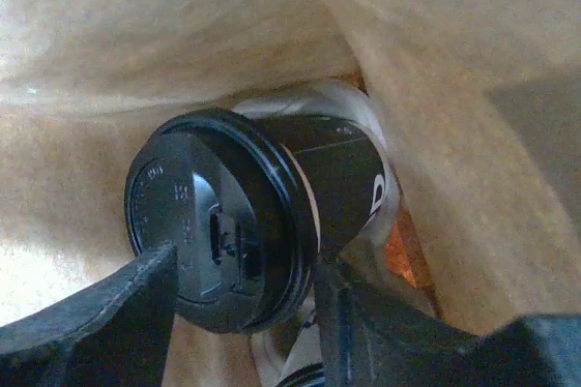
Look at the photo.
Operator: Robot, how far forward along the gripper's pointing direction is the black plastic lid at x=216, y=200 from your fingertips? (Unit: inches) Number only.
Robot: 0.4
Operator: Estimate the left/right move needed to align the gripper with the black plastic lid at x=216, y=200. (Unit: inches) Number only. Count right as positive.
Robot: -0.3
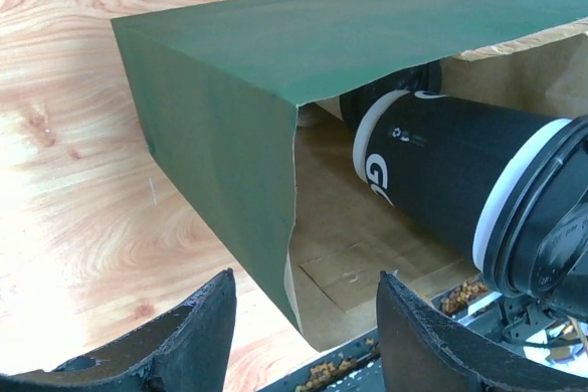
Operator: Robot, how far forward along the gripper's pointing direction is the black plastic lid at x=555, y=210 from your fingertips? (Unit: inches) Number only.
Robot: 1.4
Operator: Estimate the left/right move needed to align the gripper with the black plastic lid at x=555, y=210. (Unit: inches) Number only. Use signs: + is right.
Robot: +3.9
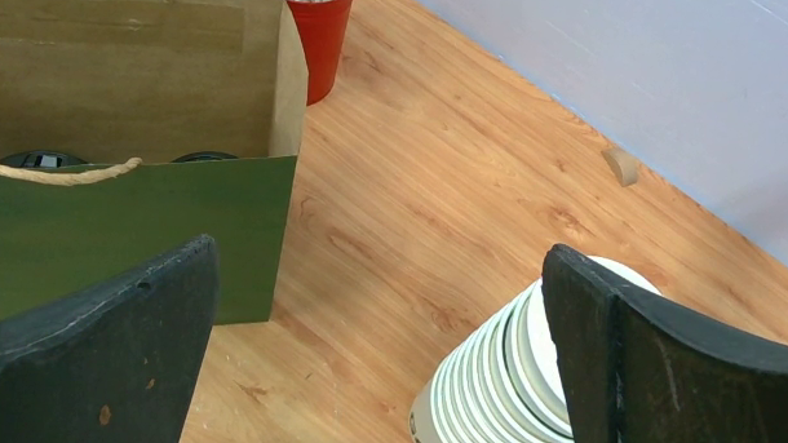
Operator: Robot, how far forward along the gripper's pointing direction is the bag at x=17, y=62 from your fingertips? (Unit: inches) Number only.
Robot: 7.2
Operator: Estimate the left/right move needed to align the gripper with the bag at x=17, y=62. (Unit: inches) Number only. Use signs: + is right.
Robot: -8.8
